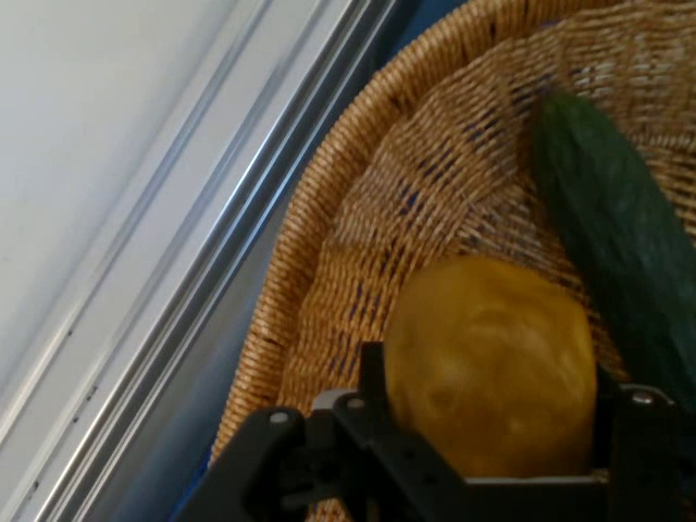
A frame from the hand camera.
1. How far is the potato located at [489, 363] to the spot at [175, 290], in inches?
Estimated: 11.0 inches.
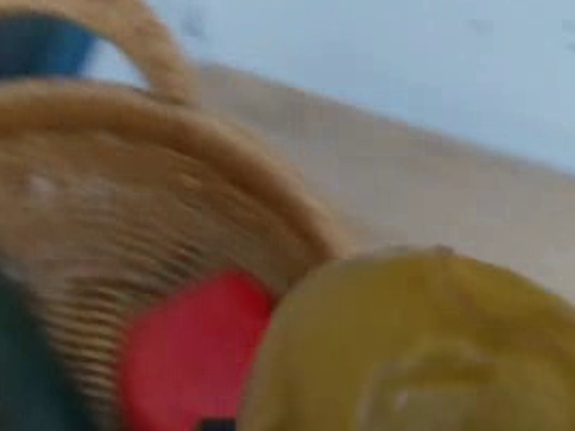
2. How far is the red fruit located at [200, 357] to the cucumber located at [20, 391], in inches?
Estimated: 2.9 inches.
